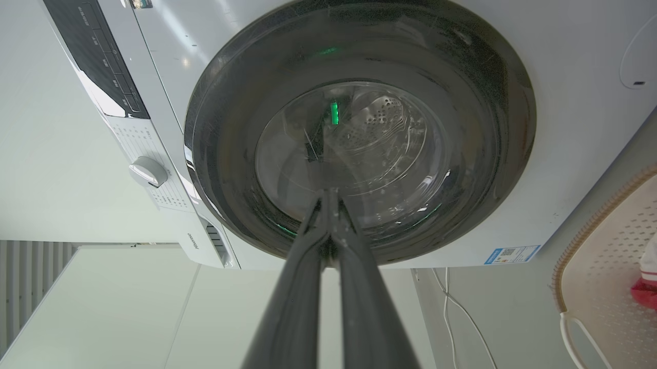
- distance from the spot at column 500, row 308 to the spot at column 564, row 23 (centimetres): 78.9
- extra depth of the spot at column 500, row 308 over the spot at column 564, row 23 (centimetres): 47.2
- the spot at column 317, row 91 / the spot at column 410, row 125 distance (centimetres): 14.9
